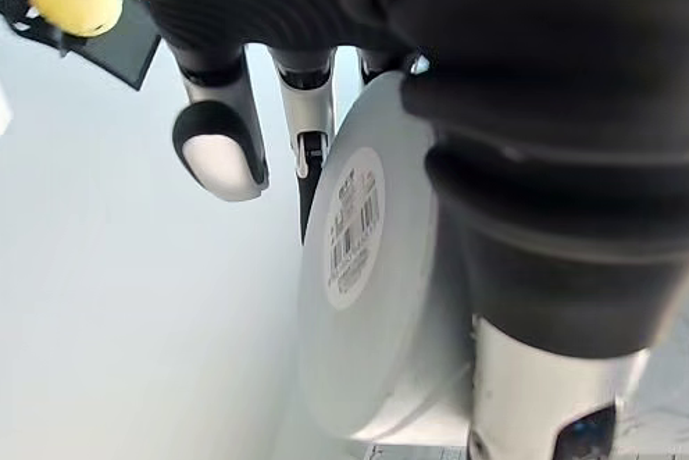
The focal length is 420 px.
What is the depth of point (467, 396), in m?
0.081
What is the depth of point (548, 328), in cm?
6.0
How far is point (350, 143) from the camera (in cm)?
11.4
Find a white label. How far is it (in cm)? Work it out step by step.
Position in the image: (354, 218)
Edge pixels: (340, 309), (367, 147)
Size in pixels = √((367 − 340)² + (309 − 147)²) = 164 px
Physical size ≈ 4.0 cm
Distance = focal length × physical size ÷ size in pixels = 420 × 4.0 ÷ 164 = 10.2 cm
